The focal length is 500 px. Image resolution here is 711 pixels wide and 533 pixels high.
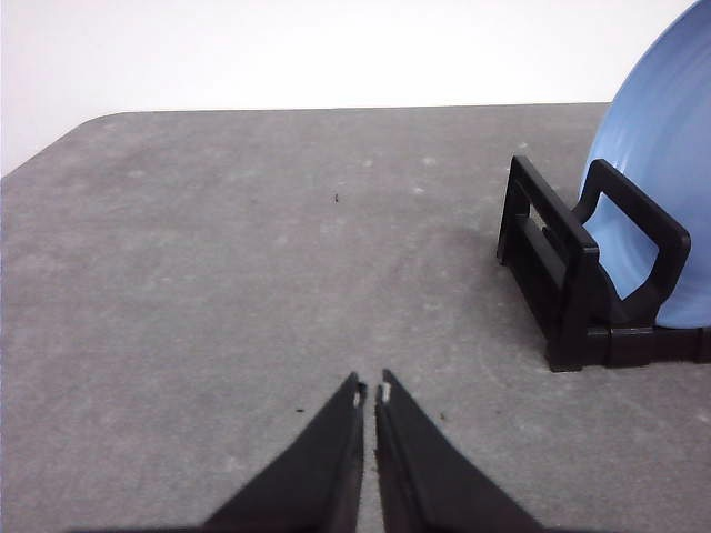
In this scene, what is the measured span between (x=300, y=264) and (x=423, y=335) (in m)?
0.116

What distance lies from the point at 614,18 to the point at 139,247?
619 millimetres

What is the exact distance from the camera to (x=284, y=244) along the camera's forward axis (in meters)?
0.396

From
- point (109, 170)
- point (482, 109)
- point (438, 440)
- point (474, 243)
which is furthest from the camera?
point (482, 109)

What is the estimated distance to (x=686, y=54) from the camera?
32.1 cm

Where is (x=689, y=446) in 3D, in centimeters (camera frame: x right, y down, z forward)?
(14.9, 8.5, 23.6)

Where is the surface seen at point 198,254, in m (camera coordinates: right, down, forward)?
(-0.131, -0.008, 0.388)

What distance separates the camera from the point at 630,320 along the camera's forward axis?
271mm

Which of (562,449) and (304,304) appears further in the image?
(304,304)

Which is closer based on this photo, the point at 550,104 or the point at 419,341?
the point at 419,341

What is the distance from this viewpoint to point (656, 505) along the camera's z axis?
0.212 m

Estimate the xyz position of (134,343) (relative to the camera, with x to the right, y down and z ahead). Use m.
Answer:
(-0.141, 0.047, 0.304)

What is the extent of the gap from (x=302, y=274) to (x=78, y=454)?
172 millimetres

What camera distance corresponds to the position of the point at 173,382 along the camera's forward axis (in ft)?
0.911

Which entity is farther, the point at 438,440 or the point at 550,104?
the point at 550,104

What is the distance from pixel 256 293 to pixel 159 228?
137 millimetres

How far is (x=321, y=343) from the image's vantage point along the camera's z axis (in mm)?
301

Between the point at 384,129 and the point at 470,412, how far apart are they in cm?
43.7

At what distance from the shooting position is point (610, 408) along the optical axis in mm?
256

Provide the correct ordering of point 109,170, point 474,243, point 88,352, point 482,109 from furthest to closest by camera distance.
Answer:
point 482,109 > point 109,170 > point 474,243 > point 88,352

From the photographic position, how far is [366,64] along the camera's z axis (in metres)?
0.667

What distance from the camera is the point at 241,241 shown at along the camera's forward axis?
403mm

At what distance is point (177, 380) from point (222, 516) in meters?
0.228
